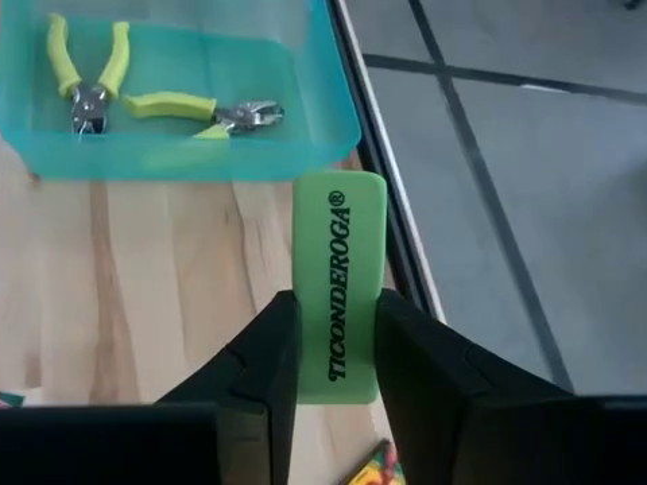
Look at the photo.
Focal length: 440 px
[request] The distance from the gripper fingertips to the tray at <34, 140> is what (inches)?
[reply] 9.8
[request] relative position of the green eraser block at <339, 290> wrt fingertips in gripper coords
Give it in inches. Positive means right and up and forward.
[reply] [-0.1, +0.4, -0.2]
